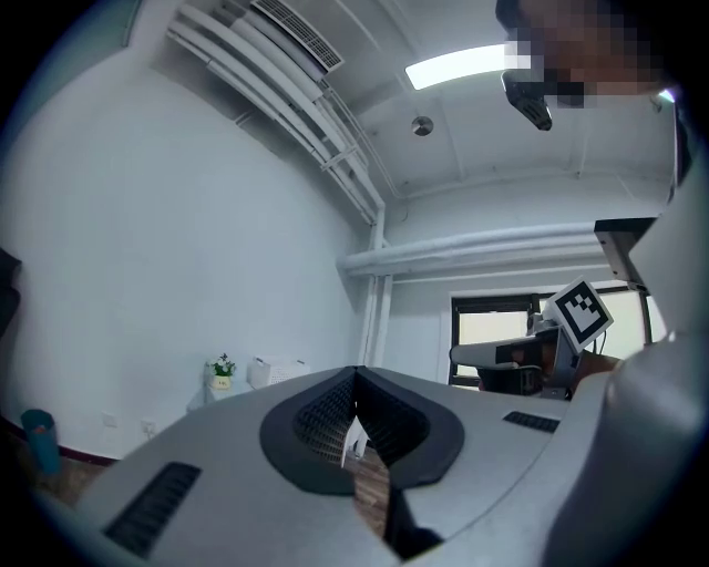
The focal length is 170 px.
- Which is farther out, the spot at pixel (347,216) or the basket at (276,372)?
- Depth comparison of the spot at pixel (347,216) and the basket at (276,372): the farther is the spot at pixel (347,216).
- Checking: how far is the spot at pixel (390,161) from my camera right now? Report lengths in cm.
- Along the camera's viewing axis, the spot at pixel (390,161) is 193 centimetres out.
- the depth at the spot at pixel (266,205)? Report lengths in cm.
- Along the camera's viewing axis, the spot at pixel (266,205) is 125 centimetres out.
